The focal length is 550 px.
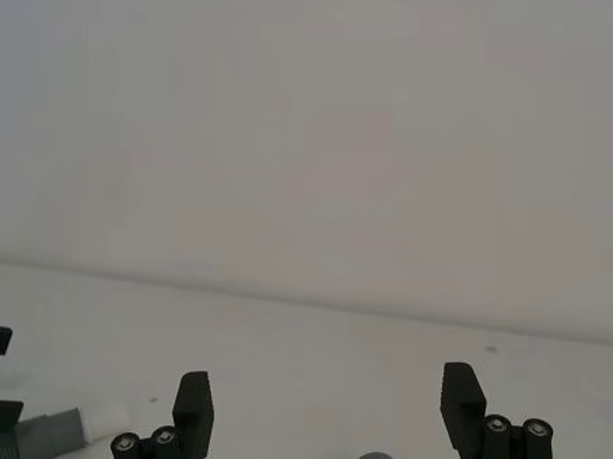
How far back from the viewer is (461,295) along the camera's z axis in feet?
1.590

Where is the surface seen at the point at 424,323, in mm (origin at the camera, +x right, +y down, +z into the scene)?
(101, 81, 466)

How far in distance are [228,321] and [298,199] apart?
0.120m

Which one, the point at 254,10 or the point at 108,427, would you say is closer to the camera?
the point at 108,427

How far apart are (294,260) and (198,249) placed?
0.309 feet

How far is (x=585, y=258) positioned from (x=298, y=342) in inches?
9.66

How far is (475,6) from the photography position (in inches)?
15.31

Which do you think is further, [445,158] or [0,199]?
[0,199]

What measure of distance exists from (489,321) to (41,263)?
0.443 metres

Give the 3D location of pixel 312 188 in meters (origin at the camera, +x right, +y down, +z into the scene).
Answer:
(0.005, -0.034, 0.472)

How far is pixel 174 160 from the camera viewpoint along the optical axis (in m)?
0.487

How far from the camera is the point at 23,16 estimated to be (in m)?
0.456

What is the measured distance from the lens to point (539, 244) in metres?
0.452

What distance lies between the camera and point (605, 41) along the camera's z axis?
0.384 meters

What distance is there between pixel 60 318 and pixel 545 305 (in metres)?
0.417

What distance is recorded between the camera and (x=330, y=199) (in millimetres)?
473

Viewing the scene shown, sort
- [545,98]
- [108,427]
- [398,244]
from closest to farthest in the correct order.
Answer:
[108,427]
[545,98]
[398,244]

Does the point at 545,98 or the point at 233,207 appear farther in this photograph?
the point at 233,207

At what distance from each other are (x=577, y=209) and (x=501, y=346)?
124mm

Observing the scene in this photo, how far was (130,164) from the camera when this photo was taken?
497 mm

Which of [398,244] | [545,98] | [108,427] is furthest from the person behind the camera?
[398,244]

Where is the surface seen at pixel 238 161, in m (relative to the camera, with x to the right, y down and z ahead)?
(-0.058, -0.057, 0.476)

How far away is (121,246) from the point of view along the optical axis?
53.6 centimetres
